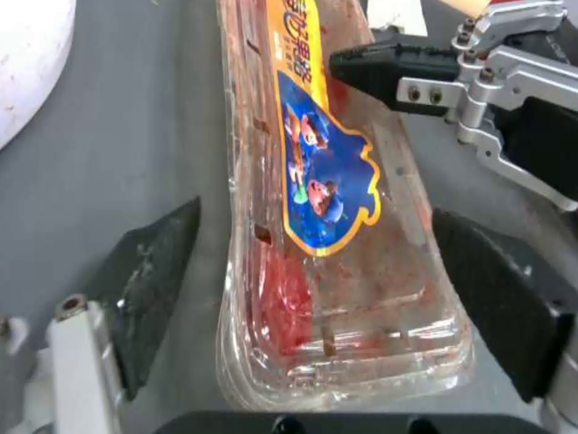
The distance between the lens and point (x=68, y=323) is 6.7 cm.
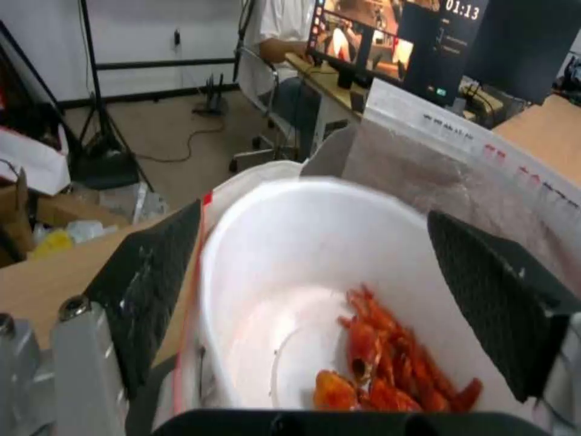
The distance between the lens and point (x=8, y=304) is 43.5 cm.
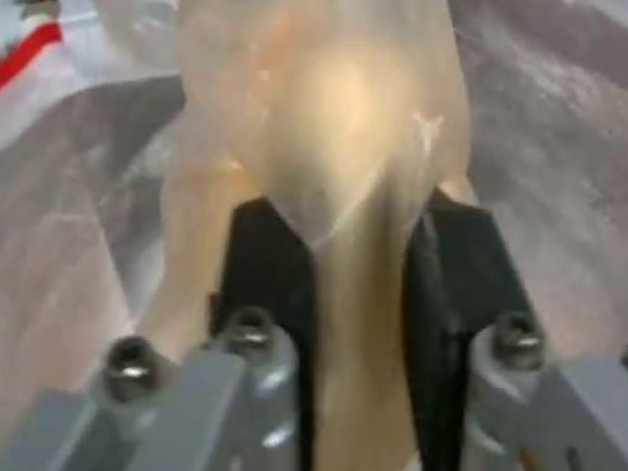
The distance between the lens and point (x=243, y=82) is 12.3 cm.
